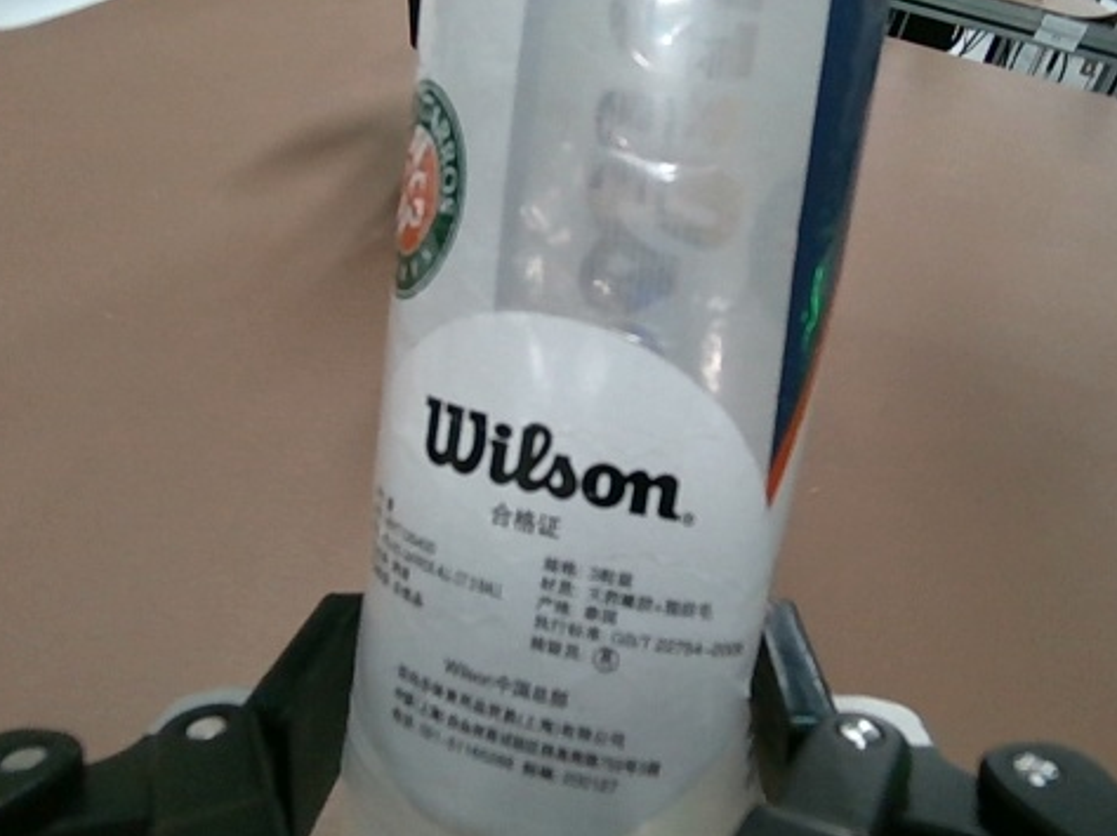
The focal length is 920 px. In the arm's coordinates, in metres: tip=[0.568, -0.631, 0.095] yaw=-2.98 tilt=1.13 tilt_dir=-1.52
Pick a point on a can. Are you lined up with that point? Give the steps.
Can: pixel (609, 366)
Spot straight below the gripper: (558, 673)
Error right in the picture ≈ -0.006 m (measured in the arm's xy plane; from this camera angle, the point appears right of the landing spot)
Error up in the picture ≈ -0.017 m (measured in the arm's xy plane; from this camera angle, the point appears above the landing spot)
Picture right, in the arm's axes = (cos(yaw), sin(yaw)) = (cos(-2.98), sin(-2.98)) = (-0.987, -0.161)
Picture up, in the arm's axes = (-sin(yaw), cos(yaw)) = (0.161, -0.987)
Move = error right × picture right + error up × picture up = -0.006 × (-0.987, -0.161) + (-0.017) × (0.161, -0.987) = (0.003, 0.018) m
New position = tip + move = (0.568, -0.631) + (0.003, 0.018) = (0.571, -0.613) m
Distance to move = √(0.003² + 0.018²) = 0.018 m
Lined up (within 0.02 m)? 0.018 < 0.02, so yes
